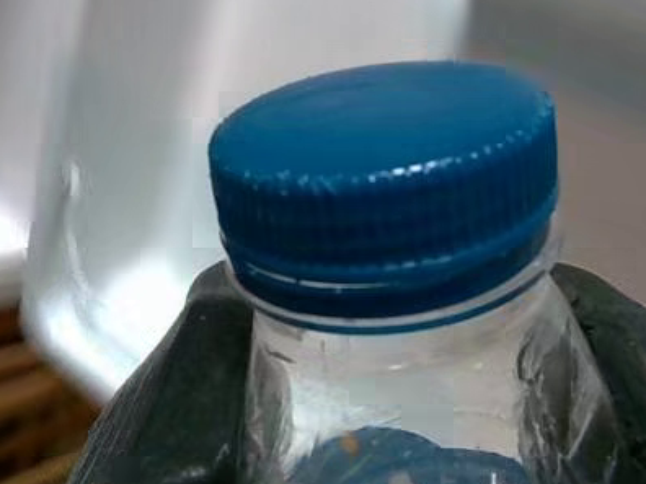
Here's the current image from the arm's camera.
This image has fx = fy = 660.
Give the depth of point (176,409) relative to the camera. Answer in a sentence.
Looking through the camera, point (176,409) is about 2.5 in away.
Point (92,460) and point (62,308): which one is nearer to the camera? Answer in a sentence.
Of point (92,460) and point (62,308), the shallower in depth is point (92,460).
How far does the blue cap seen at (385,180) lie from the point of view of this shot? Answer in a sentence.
The distance from the camera to the blue cap seen at (385,180) is 2.1 in.
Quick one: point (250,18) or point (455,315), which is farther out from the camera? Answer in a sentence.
In this photo, of point (455,315) and point (250,18), the more distant one is point (250,18).
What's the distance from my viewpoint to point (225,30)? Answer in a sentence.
The range from the camera to point (225,30) is 11.7 in.
